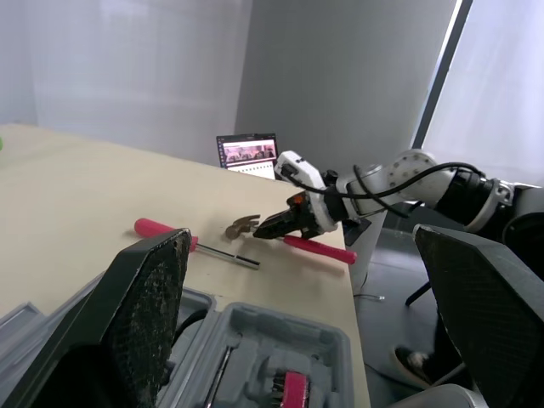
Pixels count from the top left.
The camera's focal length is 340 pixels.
From where this photo was taken, how far away is point (473, 291)? Report lengths in cm. Format: JSON

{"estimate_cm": 7.4}

How far apart, point to point, are point (133, 291) and point (280, 298)? Report lengths in cm. Format: JSON

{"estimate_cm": 32.5}

What is the distance between the camera and point (133, 291)? Report lengths in cm. Format: JSON

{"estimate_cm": 6.4}

